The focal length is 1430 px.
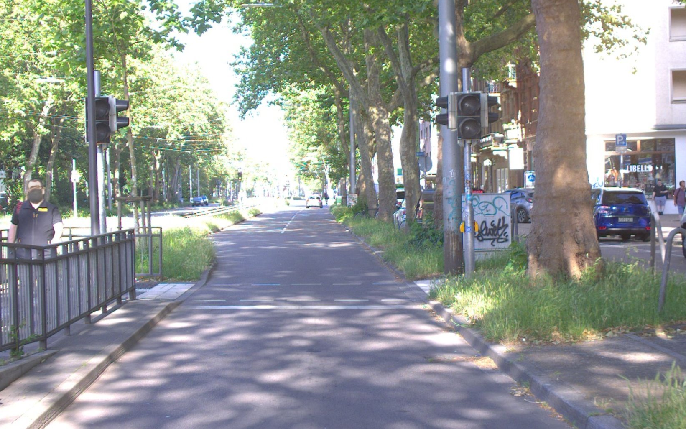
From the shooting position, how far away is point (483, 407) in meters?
10.8

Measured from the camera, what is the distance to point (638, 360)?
12291 millimetres

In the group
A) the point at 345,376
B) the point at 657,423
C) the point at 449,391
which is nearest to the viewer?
the point at 657,423

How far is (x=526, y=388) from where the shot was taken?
39.3 ft

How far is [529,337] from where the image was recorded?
13.8 m

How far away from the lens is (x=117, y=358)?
13.1 meters

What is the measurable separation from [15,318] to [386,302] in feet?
33.6

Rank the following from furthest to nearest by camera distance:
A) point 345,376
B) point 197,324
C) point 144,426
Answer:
point 197,324 > point 345,376 > point 144,426

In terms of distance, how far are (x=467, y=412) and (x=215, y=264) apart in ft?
56.8

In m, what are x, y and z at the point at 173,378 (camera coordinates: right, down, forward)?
(-1.46, 1.41, 12.32)

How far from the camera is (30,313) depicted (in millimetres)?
12246

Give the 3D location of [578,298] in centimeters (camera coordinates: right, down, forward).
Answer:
(245, 87, 1494)

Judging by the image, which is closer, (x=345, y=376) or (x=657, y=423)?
(x=657, y=423)

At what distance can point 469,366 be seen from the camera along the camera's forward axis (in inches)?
541

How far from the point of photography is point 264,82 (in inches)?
2980

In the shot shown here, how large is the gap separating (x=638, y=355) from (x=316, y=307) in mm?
8138

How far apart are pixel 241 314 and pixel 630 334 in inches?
272

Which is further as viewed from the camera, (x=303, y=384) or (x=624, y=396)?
(x=303, y=384)

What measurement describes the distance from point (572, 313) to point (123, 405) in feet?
16.3

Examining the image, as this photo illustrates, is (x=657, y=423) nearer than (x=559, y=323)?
Yes

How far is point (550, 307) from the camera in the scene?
1422cm

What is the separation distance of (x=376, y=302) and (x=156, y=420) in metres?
11.5

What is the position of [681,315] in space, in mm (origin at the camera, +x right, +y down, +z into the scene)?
(3405, 1004, 14460)
